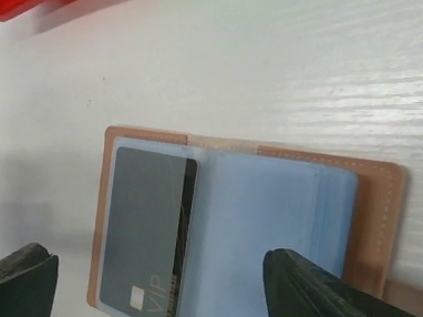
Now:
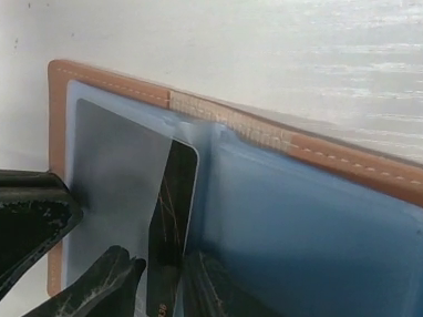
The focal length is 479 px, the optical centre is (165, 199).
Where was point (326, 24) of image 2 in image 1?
[277, 89]
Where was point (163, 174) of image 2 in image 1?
[177, 178]
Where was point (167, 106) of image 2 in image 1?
[185, 143]
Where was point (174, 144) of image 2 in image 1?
[187, 161]
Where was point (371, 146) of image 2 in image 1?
[299, 154]
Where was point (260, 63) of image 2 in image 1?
[242, 111]
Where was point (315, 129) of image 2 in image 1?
[270, 147]
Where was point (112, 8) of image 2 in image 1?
[158, 81]
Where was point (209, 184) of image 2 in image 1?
[206, 183]
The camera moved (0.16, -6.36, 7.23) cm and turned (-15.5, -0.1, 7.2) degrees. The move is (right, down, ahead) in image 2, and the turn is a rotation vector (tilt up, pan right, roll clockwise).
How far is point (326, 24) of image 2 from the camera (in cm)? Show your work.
In image 1: (277, 89)
Lens distortion: small
With the camera's turn undone = (277, 89) rotated by (15.5, 0.1, -7.2) degrees = (265, -76)
Shift in y = -76 - 24 = -100 px
Pixels from centre = -76 - 199 = -275 px
Depth = (focal length × move down - pixels from centre × move ahead) / shift = (479 × (-6.36) - (-275) × 7.23) / (-100) = (-3046.44 - (-1988.25)) / (-100) = -1058.19 / (-100) = 10.6 cm
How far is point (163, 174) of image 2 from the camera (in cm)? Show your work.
In image 1: (177, 178)
Lens distortion: small
With the camera's turn undone = (177, 178) rotated by (15.5, 0.1, -7.2) degrees = (167, 42)
Shift in y = 42 - 174 = -132 px
Pixels from centre = 42 - 199 = -157 px
Depth = (focal length × move down - pixels from centre × move ahead) / shift = (479 × (-6.36) - (-157) × 7.23) / (-132) = (-3046.44 - (-1135.11)) / (-132) = -1911.33 / (-132) = 14.5 cm
